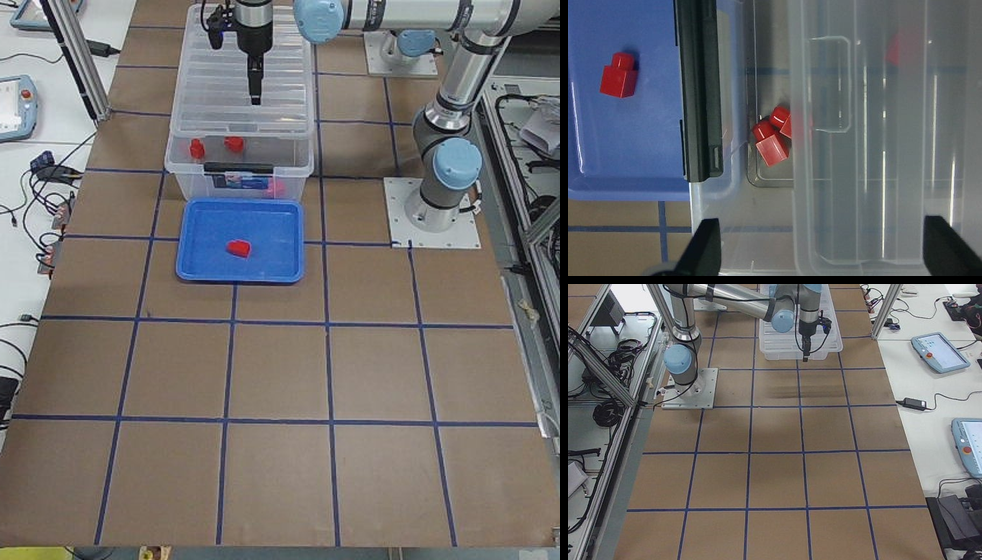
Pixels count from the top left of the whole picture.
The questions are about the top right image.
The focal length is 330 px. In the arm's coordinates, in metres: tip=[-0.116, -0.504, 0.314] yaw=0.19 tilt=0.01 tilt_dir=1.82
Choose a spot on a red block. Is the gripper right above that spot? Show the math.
Red block: pixel (619, 75)
Where the gripper would land: (804, 123)
Gap right in the picture ≈ -0.247 m
Gap up in the picture ≈ 0.071 m
Picture right, in the arm's axes = (cos(yaw), sin(yaw)) = (cos(0.19), sin(0.19)) = (0.982, 0.189)
Picture up, in the arm's axes = (-sin(yaw), cos(yaw)) = (-0.189, 0.982)
Move = gap right × picture right + gap up × picture up = -0.247 × (0.982, 0.189) + 0.071 × (-0.189, 0.982) = (-0.256, 0.023) m
Goal = tip + move = (-0.116, -0.504) + (-0.256, 0.023) = (-0.372, -0.481) m
Distance to move = √((-0.256)² + 0.023²) = 0.257 m
Lined up (within 0.02 m)? 0.257 ≥ 0.02, so no
